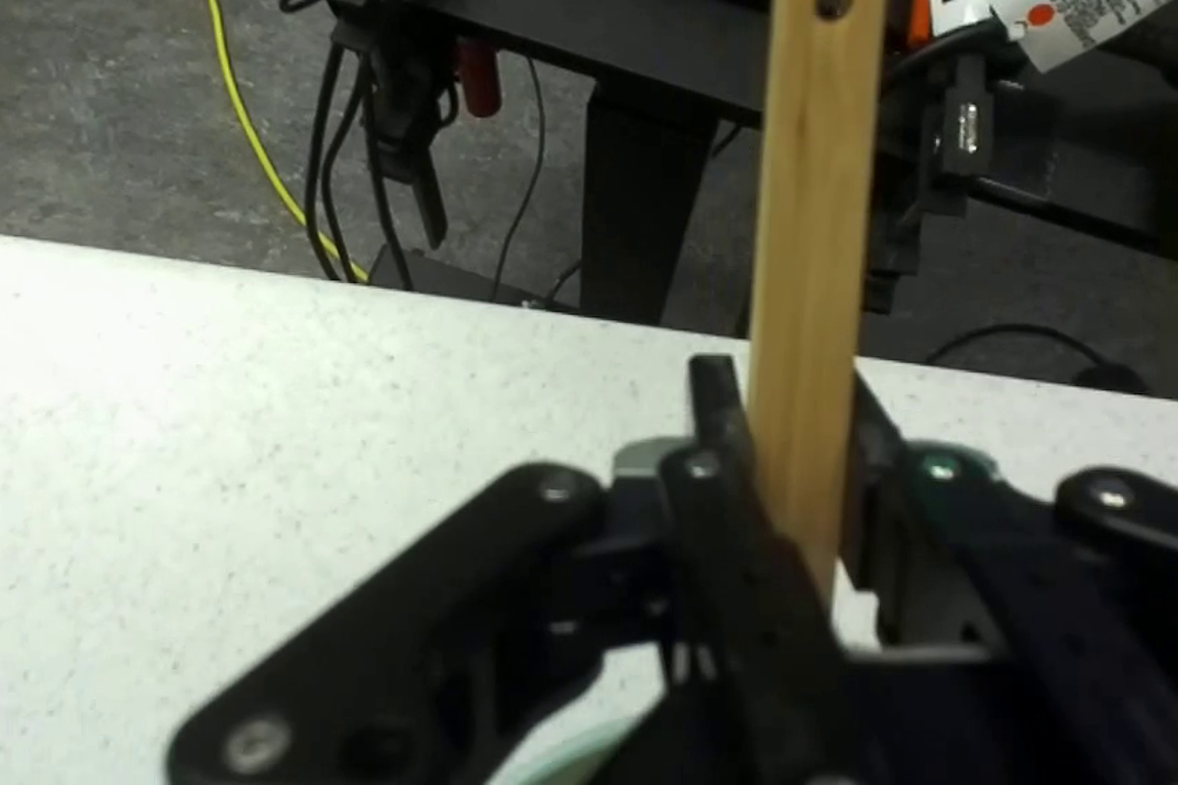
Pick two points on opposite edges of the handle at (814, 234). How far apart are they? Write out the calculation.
True span ≈ 1.4 cm
Endpoints: (756, 230), (868, 238)
Apparent span = √((868 − 756)² + (238 − 230)²) = 112 px
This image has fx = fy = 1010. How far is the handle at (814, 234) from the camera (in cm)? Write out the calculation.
Depth = focal length × true span ÷ apparent span = 1010 × 1.4 ÷ 112 = 12.6 cm
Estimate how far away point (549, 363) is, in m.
0.33
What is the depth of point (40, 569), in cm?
30.3
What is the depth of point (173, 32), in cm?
132.5
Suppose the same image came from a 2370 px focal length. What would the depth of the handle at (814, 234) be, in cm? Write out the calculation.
Depth = focal length × true span ÷ apparent span = 2370 × 1.4 ÷ 112 = 29.6 cm
